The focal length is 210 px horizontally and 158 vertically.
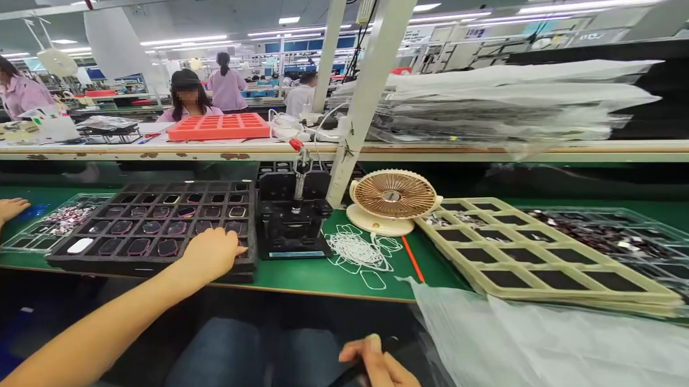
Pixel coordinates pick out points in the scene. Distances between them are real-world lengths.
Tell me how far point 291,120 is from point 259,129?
16.5cm

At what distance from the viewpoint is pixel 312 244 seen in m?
0.525

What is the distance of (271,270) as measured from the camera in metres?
0.446

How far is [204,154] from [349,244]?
1.583 feet

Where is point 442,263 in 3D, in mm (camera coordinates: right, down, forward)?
(183, 194, 626)

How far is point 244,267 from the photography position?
0.381 m

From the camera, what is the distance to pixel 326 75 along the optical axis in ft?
2.410

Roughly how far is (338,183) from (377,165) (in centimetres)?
38.1

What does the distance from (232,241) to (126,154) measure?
495mm

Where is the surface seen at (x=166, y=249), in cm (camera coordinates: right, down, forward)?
(-34.1, 16.5, 33.6)

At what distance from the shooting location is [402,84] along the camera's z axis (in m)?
0.439

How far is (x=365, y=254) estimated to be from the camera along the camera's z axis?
56.3 cm

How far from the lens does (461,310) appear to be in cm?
51.6

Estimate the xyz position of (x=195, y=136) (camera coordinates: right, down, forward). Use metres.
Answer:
(-0.403, -0.219, 0.479)

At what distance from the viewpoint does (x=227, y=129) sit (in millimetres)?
523

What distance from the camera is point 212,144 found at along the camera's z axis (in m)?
0.491

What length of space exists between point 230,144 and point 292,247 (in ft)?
1.290
